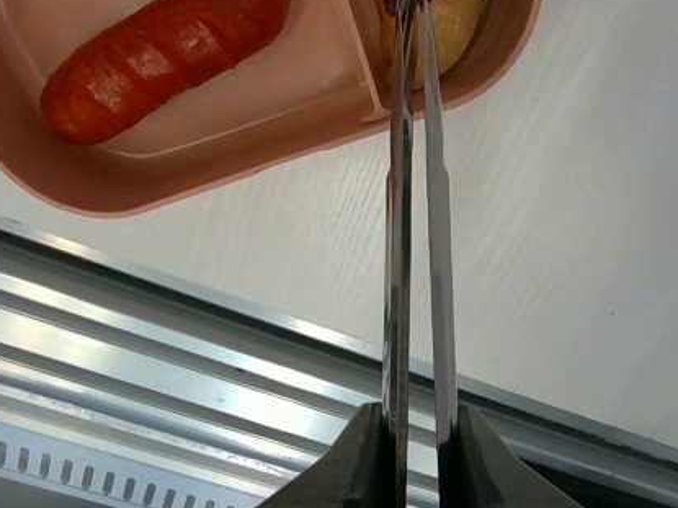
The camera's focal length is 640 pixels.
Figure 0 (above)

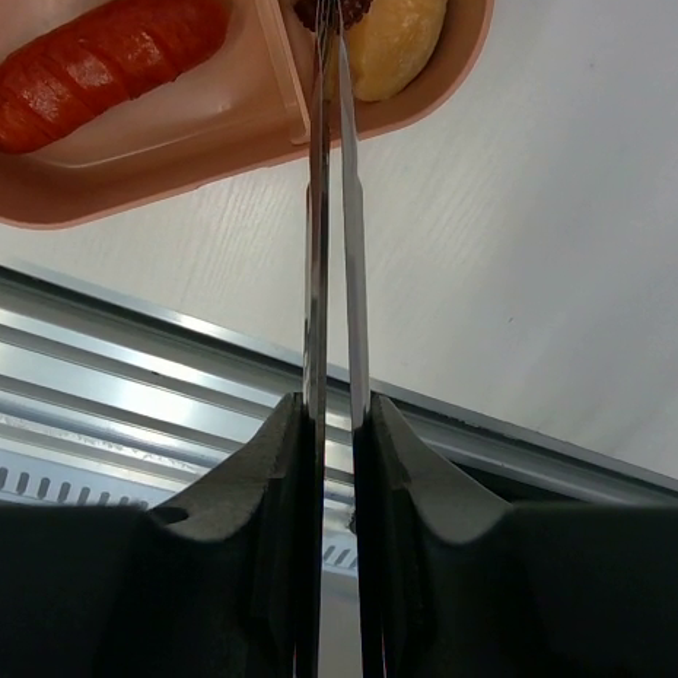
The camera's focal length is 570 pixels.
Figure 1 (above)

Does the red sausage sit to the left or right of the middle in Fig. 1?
left
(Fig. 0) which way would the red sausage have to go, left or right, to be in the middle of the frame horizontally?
right
